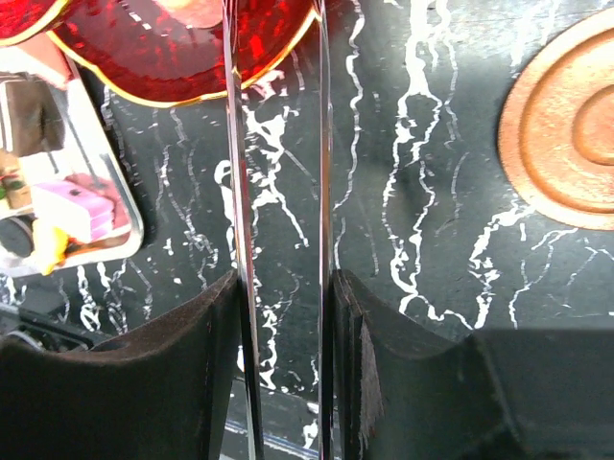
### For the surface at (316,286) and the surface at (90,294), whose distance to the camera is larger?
the surface at (90,294)

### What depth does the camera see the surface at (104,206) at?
33.3 cm

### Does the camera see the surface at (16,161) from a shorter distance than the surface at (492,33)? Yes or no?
no

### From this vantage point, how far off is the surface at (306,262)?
29.1 cm

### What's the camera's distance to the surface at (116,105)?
30.1 cm

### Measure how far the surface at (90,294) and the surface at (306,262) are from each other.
26.6 cm

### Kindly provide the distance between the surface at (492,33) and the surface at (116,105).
27.2 cm

